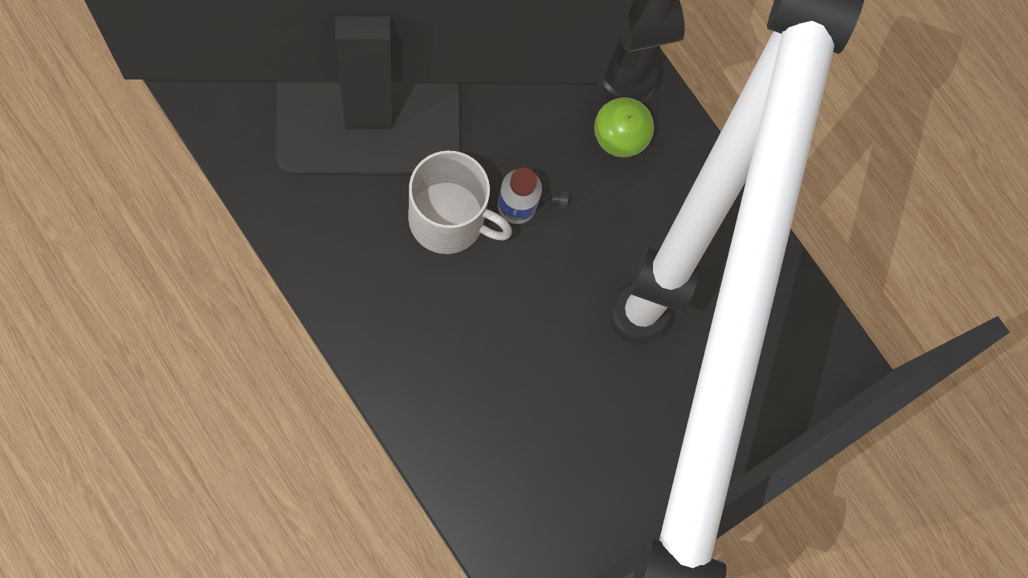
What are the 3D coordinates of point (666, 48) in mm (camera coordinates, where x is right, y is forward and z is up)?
(288, 2669, 453)

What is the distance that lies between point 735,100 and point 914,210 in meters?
0.390

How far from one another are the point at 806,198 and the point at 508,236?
1148mm

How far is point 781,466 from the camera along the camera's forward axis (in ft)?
4.501

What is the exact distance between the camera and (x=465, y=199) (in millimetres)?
1686

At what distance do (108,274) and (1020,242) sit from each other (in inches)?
65.38

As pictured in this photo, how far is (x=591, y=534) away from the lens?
161.2 cm

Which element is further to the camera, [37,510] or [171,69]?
[37,510]

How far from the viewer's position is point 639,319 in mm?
1609

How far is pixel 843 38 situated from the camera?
1.077 m

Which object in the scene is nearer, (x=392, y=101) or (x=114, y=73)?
(x=392, y=101)

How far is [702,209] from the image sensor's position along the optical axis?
133.5 centimetres

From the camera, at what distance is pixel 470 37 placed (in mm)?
1496

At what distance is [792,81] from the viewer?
107.3cm

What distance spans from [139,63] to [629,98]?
1.848 feet

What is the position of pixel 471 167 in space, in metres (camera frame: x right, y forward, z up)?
(-0.048, 1.604, 0.138)
